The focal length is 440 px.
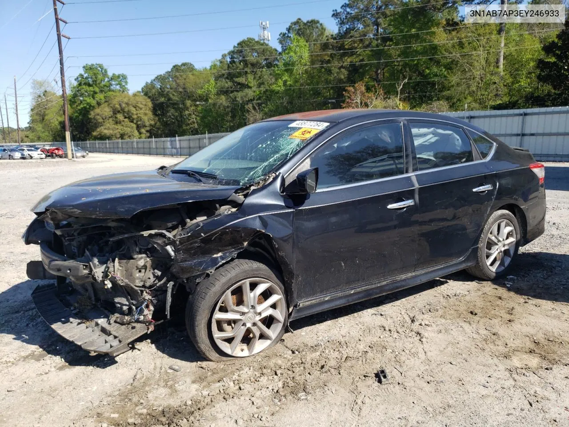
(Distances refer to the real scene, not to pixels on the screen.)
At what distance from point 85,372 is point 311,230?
1890 millimetres

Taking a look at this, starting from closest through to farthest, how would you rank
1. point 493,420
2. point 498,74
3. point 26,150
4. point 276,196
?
point 493,420
point 276,196
point 498,74
point 26,150

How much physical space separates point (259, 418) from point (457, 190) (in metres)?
2.69

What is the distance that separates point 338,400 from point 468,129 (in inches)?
122

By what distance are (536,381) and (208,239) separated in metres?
2.33

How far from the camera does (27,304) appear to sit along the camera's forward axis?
4277 mm

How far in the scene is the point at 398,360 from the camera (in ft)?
10.4

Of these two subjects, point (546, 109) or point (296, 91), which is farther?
point (296, 91)

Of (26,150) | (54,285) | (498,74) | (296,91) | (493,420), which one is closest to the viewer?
(493,420)

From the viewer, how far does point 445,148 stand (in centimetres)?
419

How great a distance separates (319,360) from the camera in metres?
3.18

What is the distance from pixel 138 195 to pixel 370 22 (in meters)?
53.3

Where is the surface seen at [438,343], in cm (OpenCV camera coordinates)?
(119, 100, 340)

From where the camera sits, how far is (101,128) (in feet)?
257

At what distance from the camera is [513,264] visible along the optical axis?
188 inches

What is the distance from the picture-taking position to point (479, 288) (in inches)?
177

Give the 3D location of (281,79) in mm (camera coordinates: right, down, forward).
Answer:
(-411, -19019, 62781)

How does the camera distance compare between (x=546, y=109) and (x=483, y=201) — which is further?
(x=546, y=109)

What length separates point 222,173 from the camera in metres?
3.63

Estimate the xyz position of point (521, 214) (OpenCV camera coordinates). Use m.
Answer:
(2.54, 0.01, 4.73)

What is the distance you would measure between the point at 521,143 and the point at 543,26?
91.1ft

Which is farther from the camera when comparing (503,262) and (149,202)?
(503,262)

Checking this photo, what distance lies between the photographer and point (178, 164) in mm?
4453
